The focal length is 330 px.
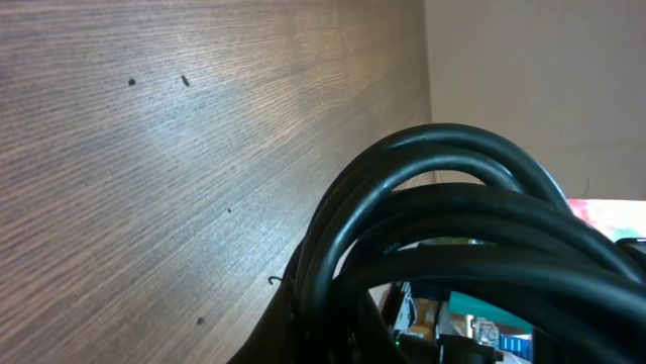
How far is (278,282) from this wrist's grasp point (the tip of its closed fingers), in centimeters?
19.1

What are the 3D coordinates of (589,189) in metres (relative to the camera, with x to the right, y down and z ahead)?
(0.602, 0.015, 0.733)

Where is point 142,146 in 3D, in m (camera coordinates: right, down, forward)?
(-0.094, -0.019, 0.169)

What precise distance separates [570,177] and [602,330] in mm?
835

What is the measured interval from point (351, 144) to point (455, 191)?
0.318 m

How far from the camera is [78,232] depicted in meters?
0.144

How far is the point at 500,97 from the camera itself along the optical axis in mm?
736

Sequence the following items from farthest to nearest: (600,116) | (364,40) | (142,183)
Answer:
1. (600,116)
2. (364,40)
3. (142,183)

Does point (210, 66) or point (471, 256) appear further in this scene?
point (210, 66)

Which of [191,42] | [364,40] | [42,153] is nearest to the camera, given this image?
[42,153]

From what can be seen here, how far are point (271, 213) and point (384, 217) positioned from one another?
0.187 meters

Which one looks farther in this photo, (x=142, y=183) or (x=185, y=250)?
(x=185, y=250)

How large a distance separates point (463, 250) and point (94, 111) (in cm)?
16.3

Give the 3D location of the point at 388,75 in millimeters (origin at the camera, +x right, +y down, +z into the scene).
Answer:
(101, -169, 514)

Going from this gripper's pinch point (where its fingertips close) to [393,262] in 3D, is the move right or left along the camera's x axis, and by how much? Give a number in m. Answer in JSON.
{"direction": "right", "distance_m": 0.018}

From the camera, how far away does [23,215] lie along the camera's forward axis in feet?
0.419

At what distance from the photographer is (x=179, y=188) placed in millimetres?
189

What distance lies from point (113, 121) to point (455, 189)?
156 millimetres

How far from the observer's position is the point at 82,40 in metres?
0.143

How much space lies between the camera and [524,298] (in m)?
0.074

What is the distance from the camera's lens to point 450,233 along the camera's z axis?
83 mm

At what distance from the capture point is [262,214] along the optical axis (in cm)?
25.6

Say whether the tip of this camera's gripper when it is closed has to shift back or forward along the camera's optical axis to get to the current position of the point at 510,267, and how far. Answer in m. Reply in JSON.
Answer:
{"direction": "back", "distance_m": 0.025}

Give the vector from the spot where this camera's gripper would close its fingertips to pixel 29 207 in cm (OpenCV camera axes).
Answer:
(-11.6, -2.4, 3.4)

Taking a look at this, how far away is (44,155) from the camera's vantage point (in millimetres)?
133

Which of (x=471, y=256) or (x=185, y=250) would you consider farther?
(x=185, y=250)
